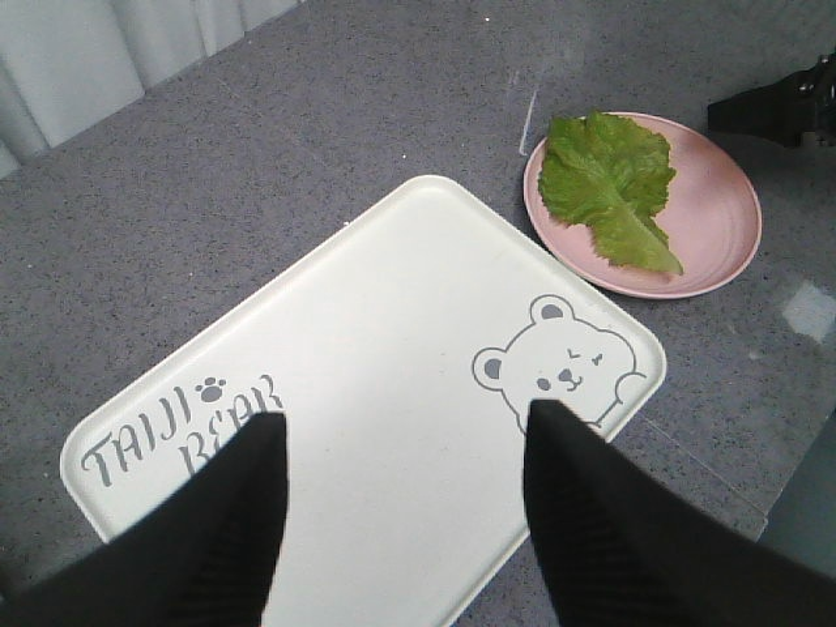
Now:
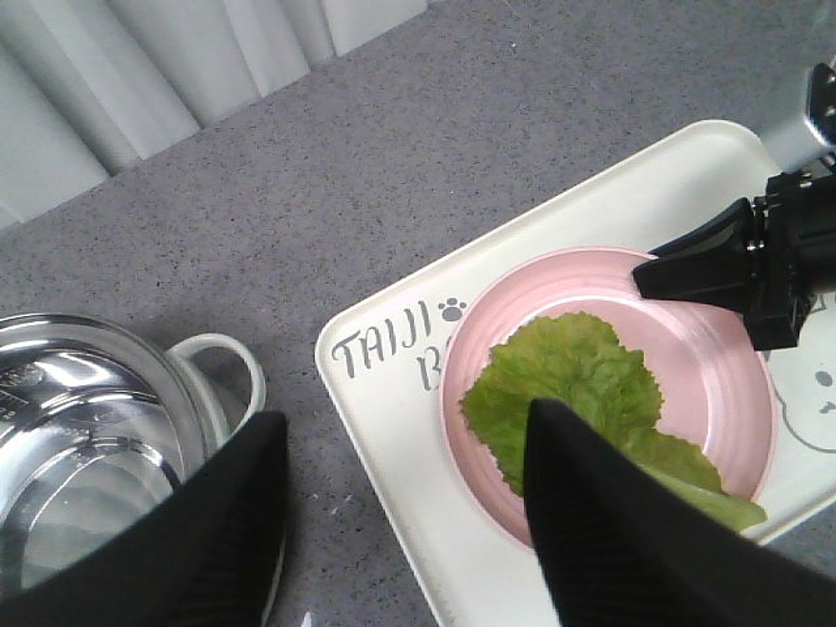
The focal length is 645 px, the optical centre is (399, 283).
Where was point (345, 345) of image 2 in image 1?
[96, 452]
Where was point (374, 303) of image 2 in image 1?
[120, 401]
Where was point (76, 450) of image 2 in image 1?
out of view
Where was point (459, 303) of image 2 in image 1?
[217, 381]
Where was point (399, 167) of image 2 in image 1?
[128, 254]
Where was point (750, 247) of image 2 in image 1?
moved
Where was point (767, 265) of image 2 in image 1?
moved
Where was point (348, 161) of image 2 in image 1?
[69, 256]
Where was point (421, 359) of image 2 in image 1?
[184, 448]
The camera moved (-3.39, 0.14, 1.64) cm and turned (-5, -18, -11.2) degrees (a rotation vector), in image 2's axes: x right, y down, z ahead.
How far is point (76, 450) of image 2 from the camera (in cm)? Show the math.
Same point in image 1: out of view, so can't triangulate
Depth ~ 43.9 cm
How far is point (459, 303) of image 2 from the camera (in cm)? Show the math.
Same point in image 1: (217, 381)
Lens distortion: small
Without the rotation = (217, 381) rotated by (5, 18, 11.2) degrees = (414, 305)
Parallax in x = 414 - 459 = -45 px
Pixels from centre = 414 - 399 = 15 px
Depth = (focal length * move right - pixels from centre * move ahead) / parallax = (645 * (-3.39) - 15 * 1.64) / (-45) = (-2186.55 - 24.6) / (-45) = -2211.15 / (-45) = 49.1 cm
